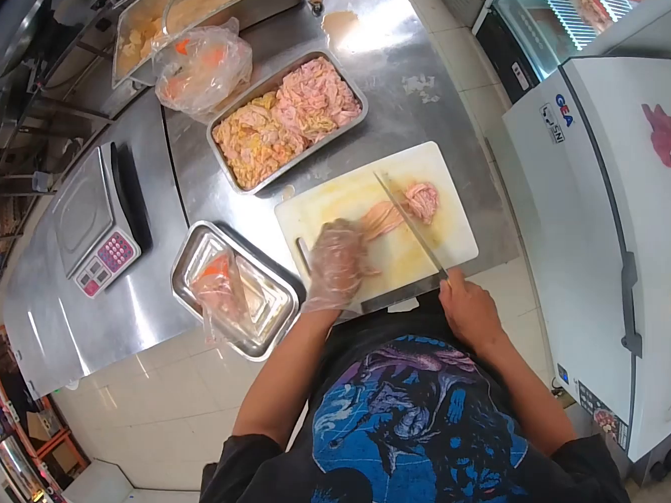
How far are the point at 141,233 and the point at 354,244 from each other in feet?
1.85

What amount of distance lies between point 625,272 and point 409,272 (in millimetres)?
639

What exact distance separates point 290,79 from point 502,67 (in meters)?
1.18

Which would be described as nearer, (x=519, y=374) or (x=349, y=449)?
(x=349, y=449)

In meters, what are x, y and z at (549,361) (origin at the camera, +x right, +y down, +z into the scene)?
(1.170, 0.603, 1.321)

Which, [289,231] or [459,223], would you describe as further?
[289,231]

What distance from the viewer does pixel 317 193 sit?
606 millimetres

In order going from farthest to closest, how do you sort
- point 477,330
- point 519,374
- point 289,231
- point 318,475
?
point 289,231 > point 477,330 > point 519,374 > point 318,475

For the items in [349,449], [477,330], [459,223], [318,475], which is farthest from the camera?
[459,223]

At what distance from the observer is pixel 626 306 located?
1.828 feet

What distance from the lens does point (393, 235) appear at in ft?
1.91

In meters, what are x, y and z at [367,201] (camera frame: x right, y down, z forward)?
(0.060, -0.097, 0.584)

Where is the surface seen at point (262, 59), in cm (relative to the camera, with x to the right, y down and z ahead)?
(-25.5, -60.6, 82.2)

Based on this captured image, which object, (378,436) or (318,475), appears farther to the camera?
(378,436)

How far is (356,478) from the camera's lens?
0.20 metres

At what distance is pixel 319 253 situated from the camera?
516 mm

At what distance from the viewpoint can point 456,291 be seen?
481 mm

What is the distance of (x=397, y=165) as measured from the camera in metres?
0.57

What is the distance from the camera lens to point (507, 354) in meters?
0.40

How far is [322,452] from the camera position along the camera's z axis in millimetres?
239

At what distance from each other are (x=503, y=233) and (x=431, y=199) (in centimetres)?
16.4

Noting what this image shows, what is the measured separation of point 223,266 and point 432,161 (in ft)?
1.53

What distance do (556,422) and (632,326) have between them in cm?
57.2
